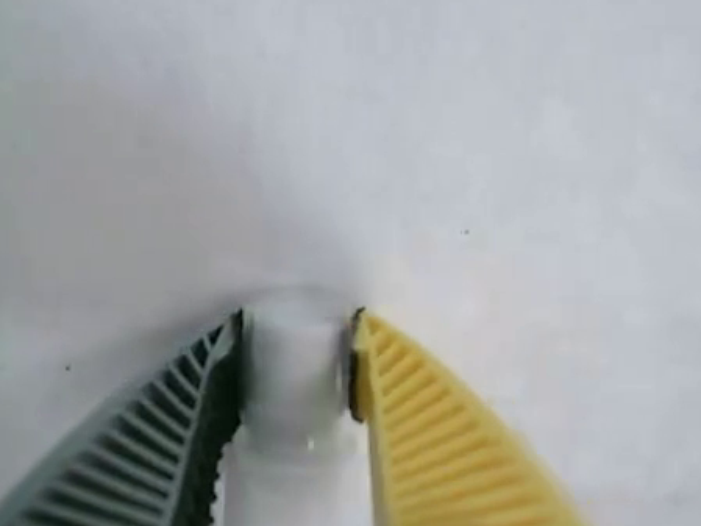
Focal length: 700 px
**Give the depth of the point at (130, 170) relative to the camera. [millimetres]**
111 mm

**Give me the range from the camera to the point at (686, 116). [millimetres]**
109 mm

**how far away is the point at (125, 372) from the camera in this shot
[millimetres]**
121 mm

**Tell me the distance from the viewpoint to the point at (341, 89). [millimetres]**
107 mm

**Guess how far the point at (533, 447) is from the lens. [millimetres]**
125 mm

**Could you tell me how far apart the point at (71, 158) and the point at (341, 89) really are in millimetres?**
45 mm

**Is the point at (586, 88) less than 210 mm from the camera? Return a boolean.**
true

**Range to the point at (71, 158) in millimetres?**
110 mm

